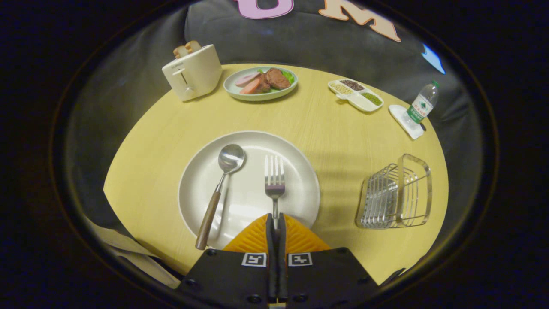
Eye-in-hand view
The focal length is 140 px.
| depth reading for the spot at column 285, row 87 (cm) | 31.9 |
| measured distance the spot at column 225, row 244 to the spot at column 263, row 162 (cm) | 16.1 |
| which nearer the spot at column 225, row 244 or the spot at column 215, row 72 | spot at column 225, row 244 |
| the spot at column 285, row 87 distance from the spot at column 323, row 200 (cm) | 31.5 |
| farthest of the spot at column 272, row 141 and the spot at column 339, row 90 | spot at column 339, row 90 |
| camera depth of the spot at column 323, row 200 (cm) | 20.6 |
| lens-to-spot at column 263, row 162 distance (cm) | 23.0 |
